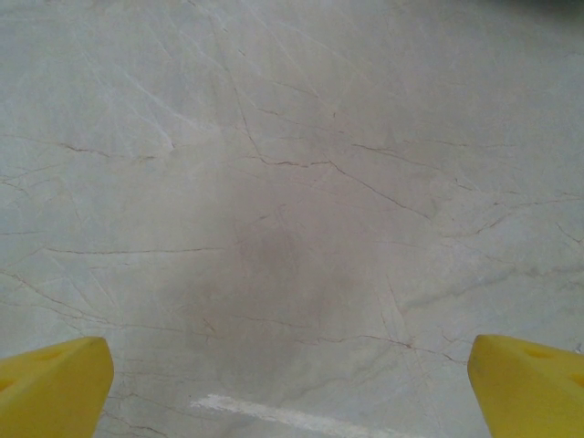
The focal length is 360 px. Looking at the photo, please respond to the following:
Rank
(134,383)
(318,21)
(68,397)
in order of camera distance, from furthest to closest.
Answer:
1. (318,21)
2. (134,383)
3. (68,397)

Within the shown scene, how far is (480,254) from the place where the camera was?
0.618 feet

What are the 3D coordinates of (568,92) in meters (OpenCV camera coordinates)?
(0.158, -0.071, 0.198)

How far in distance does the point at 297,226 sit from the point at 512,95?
140 mm

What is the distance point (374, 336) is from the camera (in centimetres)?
18.2

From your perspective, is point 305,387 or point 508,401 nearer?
point 508,401

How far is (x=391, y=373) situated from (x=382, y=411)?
1.9cm

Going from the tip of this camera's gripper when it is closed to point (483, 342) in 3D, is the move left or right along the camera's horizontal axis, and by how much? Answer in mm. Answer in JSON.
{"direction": "right", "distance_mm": 48}

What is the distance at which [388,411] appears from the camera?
0.589 ft

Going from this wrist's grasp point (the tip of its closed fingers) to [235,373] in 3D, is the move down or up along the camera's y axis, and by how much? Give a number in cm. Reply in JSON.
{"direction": "down", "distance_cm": 4.1}

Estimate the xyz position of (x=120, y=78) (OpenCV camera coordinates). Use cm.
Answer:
(-8.8, -7.5, 18.8)

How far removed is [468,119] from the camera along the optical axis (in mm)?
194

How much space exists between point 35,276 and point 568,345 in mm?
277

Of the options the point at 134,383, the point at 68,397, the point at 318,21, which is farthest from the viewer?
the point at 318,21

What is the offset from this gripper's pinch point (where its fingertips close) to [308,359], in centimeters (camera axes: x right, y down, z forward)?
(1.0, 3.5, 8.7)

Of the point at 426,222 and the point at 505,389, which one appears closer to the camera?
the point at 505,389

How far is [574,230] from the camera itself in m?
0.19

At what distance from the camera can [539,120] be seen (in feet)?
0.64

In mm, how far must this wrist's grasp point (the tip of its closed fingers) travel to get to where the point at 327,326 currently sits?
93

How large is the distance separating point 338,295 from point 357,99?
0.342 feet

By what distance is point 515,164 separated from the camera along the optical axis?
19.3 centimetres

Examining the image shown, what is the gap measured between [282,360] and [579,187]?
7.30 inches

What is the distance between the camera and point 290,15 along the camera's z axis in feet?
0.64

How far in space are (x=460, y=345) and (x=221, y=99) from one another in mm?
179

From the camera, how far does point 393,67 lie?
195 millimetres

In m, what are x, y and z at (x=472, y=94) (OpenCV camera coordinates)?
(0.102, -0.069, 0.196)
